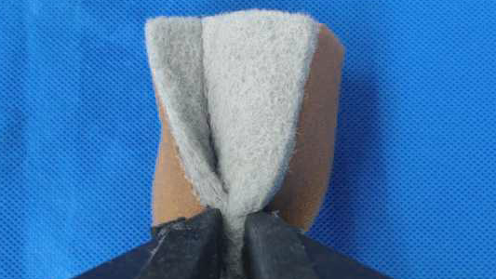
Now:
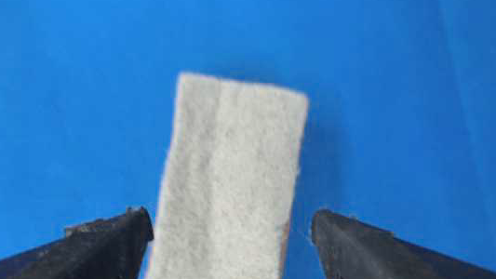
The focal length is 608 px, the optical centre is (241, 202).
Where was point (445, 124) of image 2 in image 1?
out of view
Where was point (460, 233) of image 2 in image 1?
out of view
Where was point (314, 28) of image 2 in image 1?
out of view
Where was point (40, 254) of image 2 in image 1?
on the gripper
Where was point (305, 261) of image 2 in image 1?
out of view
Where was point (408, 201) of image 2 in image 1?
out of view
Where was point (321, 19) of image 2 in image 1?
out of view
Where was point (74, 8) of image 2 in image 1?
out of view
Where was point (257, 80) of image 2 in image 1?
out of view
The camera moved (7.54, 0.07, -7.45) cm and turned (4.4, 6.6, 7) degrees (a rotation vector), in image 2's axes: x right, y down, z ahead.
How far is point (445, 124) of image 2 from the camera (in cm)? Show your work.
Match in image 1: out of view, so can't triangulate
Estimated depth ≈ 28.7 cm
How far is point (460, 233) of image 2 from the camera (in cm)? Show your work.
Match in image 1: out of view, so can't triangulate
Estimated depth ≈ 27.9 cm
